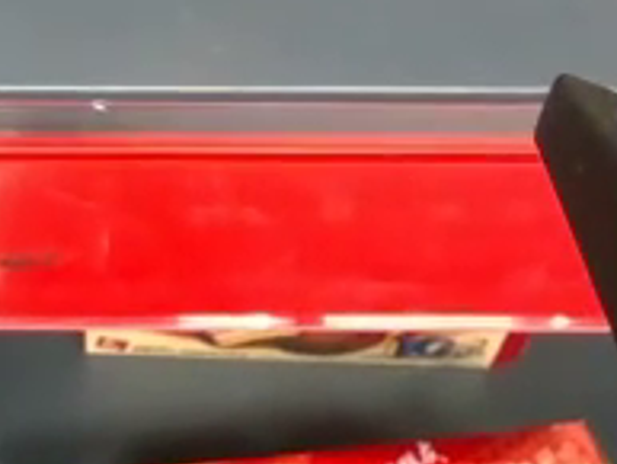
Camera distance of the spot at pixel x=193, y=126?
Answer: 7.5 in
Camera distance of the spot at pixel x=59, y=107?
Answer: 7.2 in
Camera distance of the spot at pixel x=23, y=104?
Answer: 7.2 in
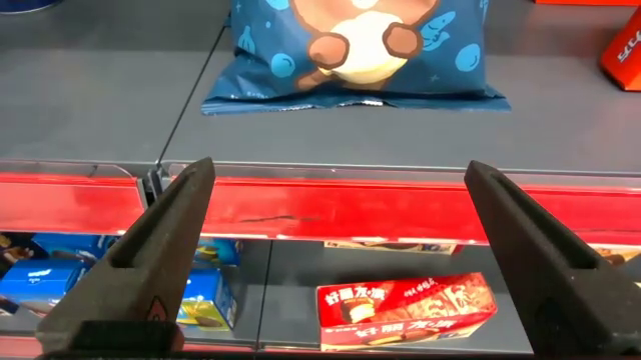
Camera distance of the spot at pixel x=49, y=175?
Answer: 7.8 in
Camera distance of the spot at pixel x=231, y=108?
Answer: 8.8 in
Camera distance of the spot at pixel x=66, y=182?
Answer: 7.8 in
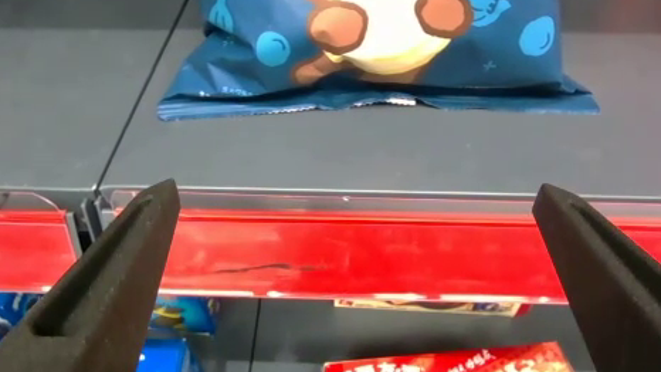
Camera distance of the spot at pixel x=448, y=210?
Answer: 7.5 in
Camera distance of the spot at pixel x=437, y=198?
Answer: 7.5 in
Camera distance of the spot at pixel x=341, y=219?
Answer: 7.5 in
